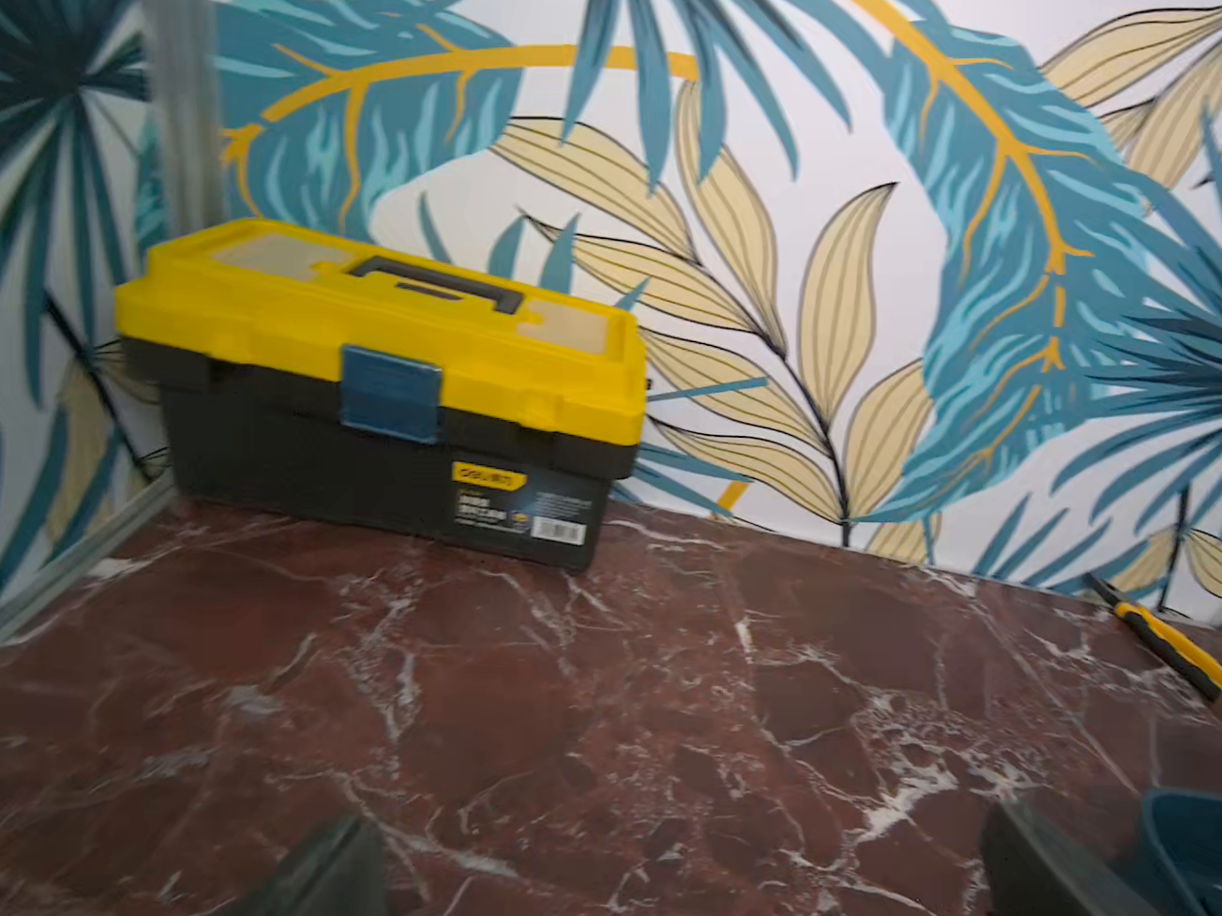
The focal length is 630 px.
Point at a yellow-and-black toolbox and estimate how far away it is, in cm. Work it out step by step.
Pixel: (385, 389)
Edges: (124, 338), (639, 436)
Apparent size = √((639 − 124)² + (436 − 338)²) = 524 px
Actual size ≈ 34.6 cm
Depth = focal length × actual size ÷ apparent size = 630 × 34.6 ÷ 524 = 41.6 cm
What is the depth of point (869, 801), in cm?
43.0
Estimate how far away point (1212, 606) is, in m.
0.81
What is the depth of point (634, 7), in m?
0.50
